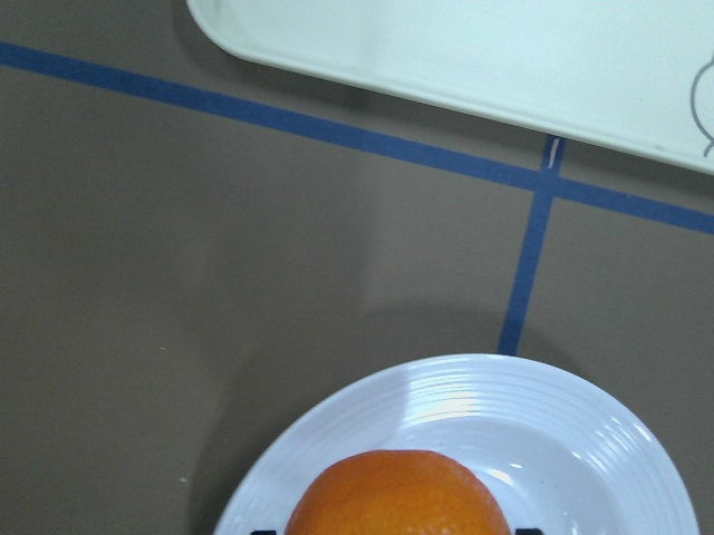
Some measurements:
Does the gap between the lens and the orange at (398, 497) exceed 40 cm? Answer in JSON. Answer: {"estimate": false}
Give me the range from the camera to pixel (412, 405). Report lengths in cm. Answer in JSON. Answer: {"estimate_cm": 21.7}
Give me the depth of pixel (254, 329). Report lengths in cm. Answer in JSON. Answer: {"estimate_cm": 24.3}
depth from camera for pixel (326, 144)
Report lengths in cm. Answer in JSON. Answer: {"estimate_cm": 24.5}
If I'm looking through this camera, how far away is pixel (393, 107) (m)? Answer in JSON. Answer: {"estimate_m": 0.248}
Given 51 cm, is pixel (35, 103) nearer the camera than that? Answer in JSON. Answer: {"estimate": true}
